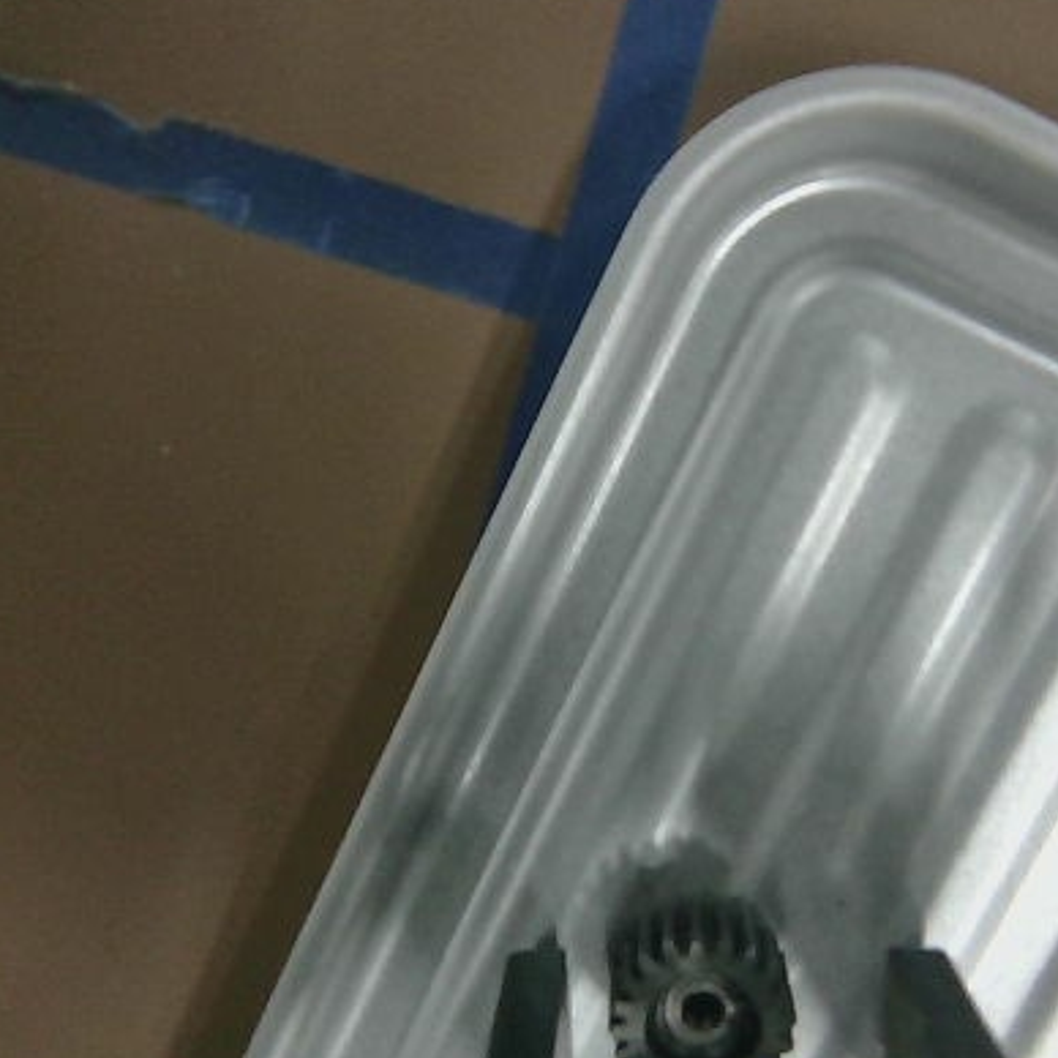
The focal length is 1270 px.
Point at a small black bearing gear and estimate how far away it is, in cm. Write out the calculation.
Pixel: (702, 1013)
Edges: (612, 1021), (786, 984)
Apparent size = √((786 - 612)² + (1021 - 984)²) = 178 px
Actual size ≈ 2.1 cm
Depth = focal length · actual size / apparent size = 1270 · 2.1 / 178 = 15.0 cm
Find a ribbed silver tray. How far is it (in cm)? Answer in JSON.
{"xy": [988, 557], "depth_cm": 14.8}
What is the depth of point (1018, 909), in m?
0.155
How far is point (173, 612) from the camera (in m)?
0.153
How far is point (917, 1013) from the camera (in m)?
0.140
